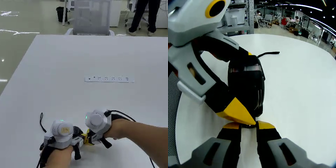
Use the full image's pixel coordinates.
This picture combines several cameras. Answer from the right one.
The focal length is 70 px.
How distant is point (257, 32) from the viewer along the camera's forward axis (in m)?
2.51

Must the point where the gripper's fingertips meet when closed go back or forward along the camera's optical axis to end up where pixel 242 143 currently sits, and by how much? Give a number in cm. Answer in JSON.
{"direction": "back", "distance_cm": 2.5}

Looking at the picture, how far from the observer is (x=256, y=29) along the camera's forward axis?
2842mm

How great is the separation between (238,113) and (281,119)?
0.312 ft

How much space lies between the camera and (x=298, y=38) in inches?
100.03

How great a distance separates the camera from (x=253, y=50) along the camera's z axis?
259 millimetres

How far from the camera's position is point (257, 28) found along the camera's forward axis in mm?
2899

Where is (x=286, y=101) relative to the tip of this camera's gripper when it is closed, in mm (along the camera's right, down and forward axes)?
(75, -29, 22)

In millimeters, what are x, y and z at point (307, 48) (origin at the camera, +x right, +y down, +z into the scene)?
(354, -232, 330)

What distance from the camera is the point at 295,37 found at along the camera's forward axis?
256.5 centimetres

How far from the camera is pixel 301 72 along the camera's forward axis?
19.6 cm

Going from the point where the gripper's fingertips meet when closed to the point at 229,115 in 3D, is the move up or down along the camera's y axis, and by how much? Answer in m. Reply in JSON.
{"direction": "up", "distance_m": 0.036}

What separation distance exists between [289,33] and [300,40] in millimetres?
3918

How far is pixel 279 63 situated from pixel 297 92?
0.11m

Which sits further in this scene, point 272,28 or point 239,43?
point 272,28

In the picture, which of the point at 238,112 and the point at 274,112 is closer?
the point at 238,112

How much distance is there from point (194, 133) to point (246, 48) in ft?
1.04

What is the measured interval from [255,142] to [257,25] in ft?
13.72

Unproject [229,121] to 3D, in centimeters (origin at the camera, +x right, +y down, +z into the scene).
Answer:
(-4.2, 7.1, 12.2)

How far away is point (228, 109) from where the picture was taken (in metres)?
0.07

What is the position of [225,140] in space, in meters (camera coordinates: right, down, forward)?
(-0.025, 0.054, 0.051)

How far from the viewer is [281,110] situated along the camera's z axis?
13.4cm

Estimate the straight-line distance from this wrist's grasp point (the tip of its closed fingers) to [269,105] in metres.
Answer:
0.05

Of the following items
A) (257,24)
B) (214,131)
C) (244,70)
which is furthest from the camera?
(257,24)

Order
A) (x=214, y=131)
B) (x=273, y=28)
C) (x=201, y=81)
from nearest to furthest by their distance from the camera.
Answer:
1. (x=201, y=81)
2. (x=214, y=131)
3. (x=273, y=28)

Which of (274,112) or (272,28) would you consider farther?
(272,28)

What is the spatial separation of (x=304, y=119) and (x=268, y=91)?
0.11 metres
